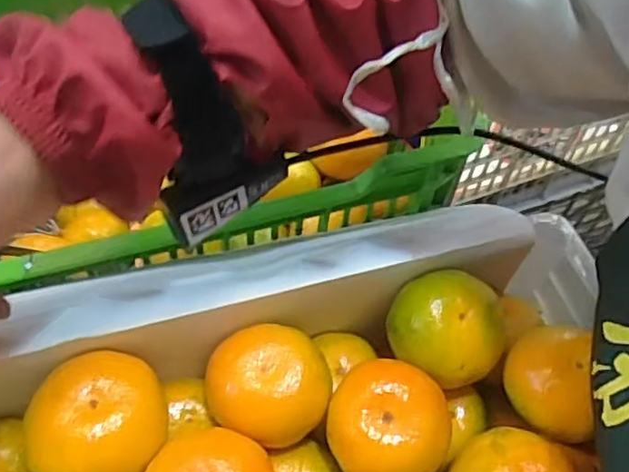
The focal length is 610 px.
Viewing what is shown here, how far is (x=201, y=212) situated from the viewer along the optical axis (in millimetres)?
320

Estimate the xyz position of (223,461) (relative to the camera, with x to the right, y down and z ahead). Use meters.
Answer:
(-0.043, 0.107, 0.288)

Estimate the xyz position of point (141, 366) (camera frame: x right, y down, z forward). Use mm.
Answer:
(-91, 68, 320)

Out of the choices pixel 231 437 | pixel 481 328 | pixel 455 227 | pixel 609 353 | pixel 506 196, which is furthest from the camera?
pixel 506 196

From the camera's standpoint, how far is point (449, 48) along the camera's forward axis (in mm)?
287

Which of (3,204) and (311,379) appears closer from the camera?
(3,204)

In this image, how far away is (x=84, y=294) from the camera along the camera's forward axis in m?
0.337

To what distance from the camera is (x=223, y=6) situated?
0.259 m

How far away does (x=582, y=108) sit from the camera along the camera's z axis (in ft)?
1.032

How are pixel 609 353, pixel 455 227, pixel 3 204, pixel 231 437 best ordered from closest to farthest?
pixel 3 204 → pixel 609 353 → pixel 231 437 → pixel 455 227

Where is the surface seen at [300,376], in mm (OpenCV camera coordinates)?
(-7, 74, 323)

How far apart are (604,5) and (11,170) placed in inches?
9.24

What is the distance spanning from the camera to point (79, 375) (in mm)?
303

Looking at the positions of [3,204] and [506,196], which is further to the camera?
[506,196]

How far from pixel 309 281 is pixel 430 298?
70mm

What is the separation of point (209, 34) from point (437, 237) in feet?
0.614

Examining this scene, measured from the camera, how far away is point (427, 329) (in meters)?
0.340

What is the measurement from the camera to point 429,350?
340 millimetres

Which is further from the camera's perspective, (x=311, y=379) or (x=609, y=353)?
(x=311, y=379)

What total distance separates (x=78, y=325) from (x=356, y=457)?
157 millimetres

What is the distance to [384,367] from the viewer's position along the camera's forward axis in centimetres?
33.0

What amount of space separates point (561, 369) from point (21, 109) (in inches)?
11.59

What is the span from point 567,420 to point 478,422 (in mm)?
51
